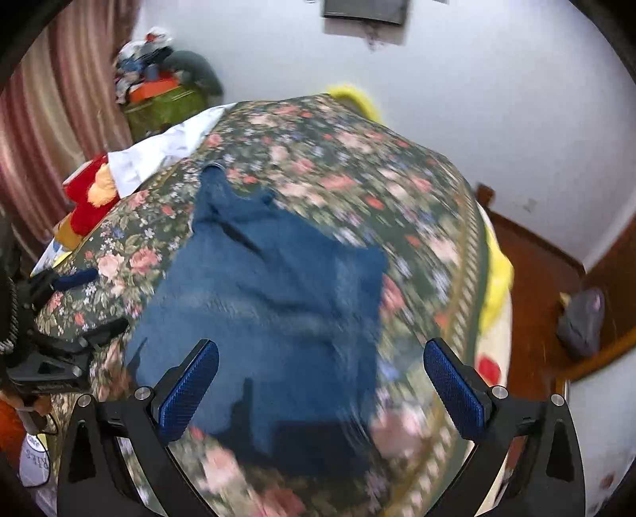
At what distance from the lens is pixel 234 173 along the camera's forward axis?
1.601ft

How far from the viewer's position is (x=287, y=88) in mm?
1158

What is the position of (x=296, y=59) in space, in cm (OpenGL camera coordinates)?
(-13.4, 116.9, -98.9)

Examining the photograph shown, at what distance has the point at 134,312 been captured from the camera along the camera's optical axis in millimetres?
305

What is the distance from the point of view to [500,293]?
321 mm

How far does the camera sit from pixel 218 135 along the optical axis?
530mm

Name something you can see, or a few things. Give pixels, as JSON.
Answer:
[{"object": "wall-mounted screen", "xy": [363, 10]}]

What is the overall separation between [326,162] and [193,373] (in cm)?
53.3

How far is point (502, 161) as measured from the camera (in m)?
1.011

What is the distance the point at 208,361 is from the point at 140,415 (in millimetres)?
50

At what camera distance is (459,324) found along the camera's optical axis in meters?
0.287

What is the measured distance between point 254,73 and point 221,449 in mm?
1695

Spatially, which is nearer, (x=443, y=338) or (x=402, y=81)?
(x=443, y=338)

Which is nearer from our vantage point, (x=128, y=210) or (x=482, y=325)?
(x=482, y=325)

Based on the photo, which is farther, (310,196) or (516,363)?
(516,363)

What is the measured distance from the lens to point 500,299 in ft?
1.039

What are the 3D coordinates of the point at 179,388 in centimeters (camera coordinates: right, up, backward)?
(-5.1, -4.4, -7.0)

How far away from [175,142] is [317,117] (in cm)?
41.5
